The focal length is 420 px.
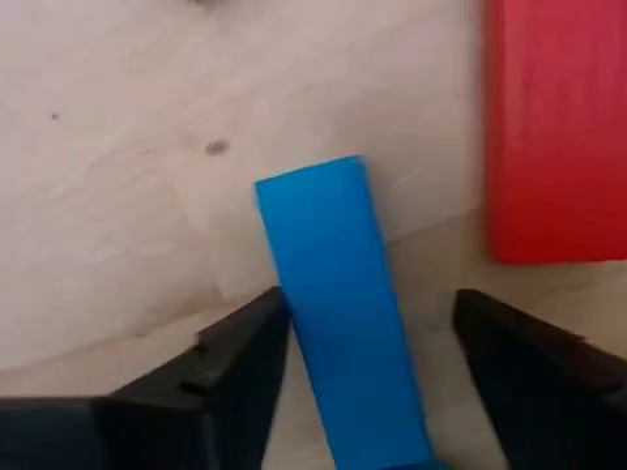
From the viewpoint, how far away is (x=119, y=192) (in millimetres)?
106

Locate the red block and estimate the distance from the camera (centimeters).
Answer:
[564,124], 7.3 centimeters

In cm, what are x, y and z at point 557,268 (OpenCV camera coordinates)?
(5.4, 0.7, 8.9)

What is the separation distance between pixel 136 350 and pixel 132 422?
0.263 ft

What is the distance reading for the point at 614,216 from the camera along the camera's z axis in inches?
3.00

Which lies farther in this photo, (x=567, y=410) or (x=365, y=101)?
(x=365, y=101)

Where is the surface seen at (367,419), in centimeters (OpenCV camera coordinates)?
(1.2, 4.0, 9.0)

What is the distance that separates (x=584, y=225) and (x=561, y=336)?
0.072 ft

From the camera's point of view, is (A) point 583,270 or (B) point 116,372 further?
(B) point 116,372

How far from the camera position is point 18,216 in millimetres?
112

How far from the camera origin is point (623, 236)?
77 millimetres

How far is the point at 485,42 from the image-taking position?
0.082 meters

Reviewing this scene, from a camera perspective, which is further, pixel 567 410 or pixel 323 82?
pixel 323 82

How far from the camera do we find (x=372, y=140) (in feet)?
0.299

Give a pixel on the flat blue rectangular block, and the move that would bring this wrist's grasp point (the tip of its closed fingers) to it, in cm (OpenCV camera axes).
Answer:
[344, 313], offset (-1.0, -0.4, -2.3)

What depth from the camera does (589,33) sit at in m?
0.068

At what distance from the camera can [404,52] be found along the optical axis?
0.086 m

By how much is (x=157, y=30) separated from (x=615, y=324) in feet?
0.396

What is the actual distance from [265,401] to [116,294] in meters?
0.053
